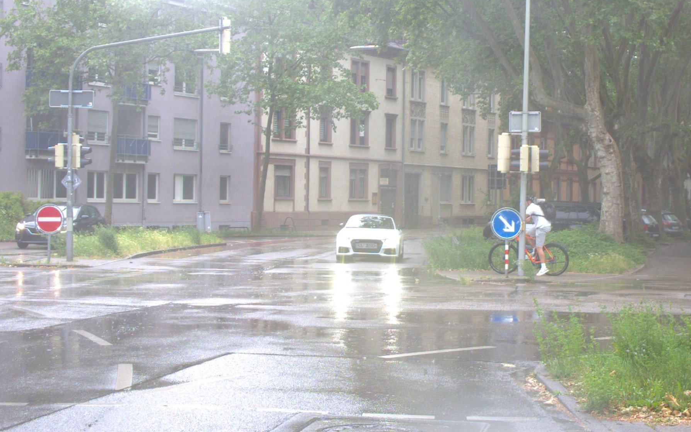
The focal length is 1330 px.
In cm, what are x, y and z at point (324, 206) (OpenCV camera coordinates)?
(-122, -54, 7811)

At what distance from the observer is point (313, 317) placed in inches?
641

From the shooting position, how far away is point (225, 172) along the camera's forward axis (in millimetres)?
69963

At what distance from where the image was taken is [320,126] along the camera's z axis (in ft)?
254

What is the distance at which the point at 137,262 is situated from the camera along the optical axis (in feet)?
106

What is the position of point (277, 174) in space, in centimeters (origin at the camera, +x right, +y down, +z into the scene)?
(-348, -210, 6774)

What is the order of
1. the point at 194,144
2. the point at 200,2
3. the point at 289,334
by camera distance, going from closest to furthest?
1. the point at 289,334
2. the point at 200,2
3. the point at 194,144

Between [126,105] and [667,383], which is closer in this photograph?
[667,383]

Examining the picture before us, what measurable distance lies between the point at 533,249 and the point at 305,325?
14.9 m

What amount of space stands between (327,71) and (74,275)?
130 ft

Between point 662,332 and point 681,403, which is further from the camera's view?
point 662,332

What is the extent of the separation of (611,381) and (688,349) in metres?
1.57

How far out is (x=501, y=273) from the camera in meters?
27.5

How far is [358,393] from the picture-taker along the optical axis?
1023 centimetres

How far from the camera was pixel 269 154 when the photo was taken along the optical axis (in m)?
73.2

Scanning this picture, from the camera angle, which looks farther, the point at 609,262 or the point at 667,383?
the point at 609,262

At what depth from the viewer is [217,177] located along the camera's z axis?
69.4m

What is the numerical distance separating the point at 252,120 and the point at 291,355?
60.0m

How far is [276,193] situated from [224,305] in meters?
49.8

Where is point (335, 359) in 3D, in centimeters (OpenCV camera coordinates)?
(-9, 132, 1227)

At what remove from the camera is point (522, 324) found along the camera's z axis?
1087 inches

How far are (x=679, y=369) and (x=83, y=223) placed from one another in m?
21.4

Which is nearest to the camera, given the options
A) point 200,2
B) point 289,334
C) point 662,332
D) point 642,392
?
point 642,392
